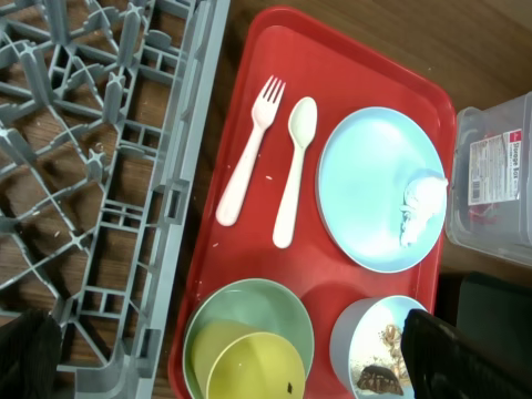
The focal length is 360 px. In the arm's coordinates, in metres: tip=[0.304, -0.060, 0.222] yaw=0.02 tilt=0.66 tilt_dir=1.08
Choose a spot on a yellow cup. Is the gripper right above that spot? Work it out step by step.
Yellow cup: at (247, 369)
Going straight down, the gripper lands at: (134, 267)
Offset right in the picture ≈ 0.097 m
Offset up in the picture ≈ -0.088 m
Picture right, in the arm's axes = (cos(yaw), sin(yaw)) = (cos(0.02), sin(0.02)) = (1.000, 0.020)
Picture up, in the arm's axes = (-sin(yaw), cos(yaw)) = (-0.020, 1.000)
Move = offset right × picture right + offset up × picture up = 0.097 × (1.000, 0.020) + (-0.088) × (-0.020, 1.000) = (0.099, -0.086) m
Goal = tip + move = (0.304, -0.060) + (0.099, -0.086) = (0.403, -0.146) m
Distance to move = √(0.099² + (-0.086)²) = 0.131 m
Lined up (within 0.02 m)? 0.131 ≥ 0.02, so no
